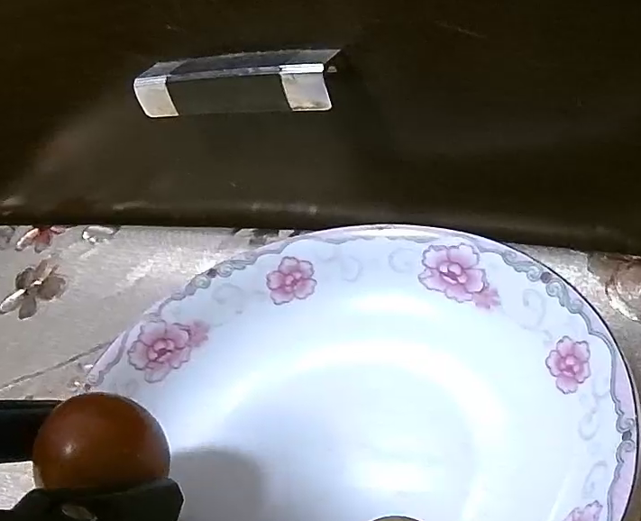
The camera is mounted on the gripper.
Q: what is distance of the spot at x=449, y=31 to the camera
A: about 228 millimetres
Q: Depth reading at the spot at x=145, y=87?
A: about 271 millimetres
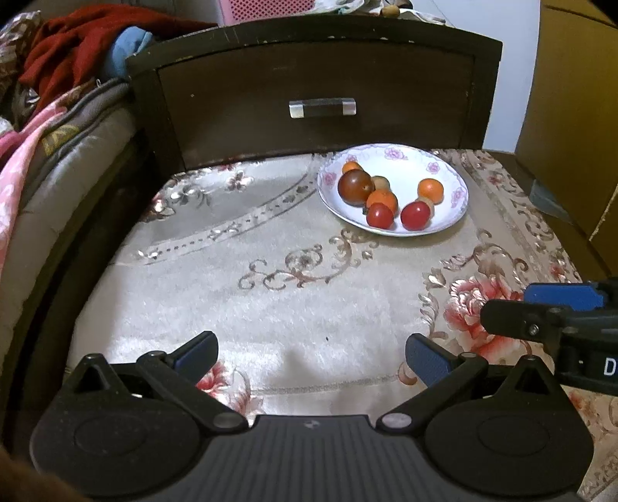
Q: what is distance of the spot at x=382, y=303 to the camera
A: about 253 millimetres
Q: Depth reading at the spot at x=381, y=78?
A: about 319 millimetres
